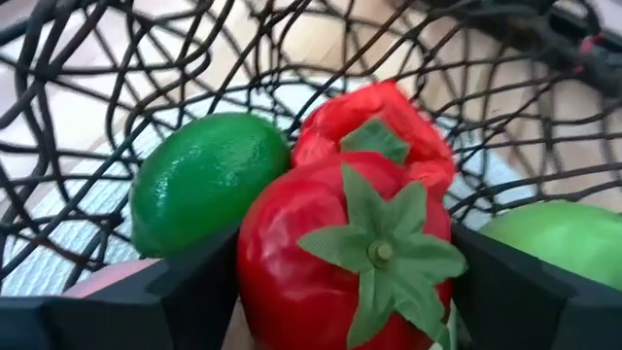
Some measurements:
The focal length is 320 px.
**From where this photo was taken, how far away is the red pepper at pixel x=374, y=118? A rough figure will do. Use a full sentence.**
In camera coordinates, the red pepper at pixel x=374, y=118 has a depth of 0.14 metres.

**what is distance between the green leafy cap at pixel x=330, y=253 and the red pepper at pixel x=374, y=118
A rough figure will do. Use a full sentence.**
A straight line from the green leafy cap at pixel x=330, y=253 to the red pepper at pixel x=374, y=118 would be 0.09 metres long.

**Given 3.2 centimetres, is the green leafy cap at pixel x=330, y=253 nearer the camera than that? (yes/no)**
no

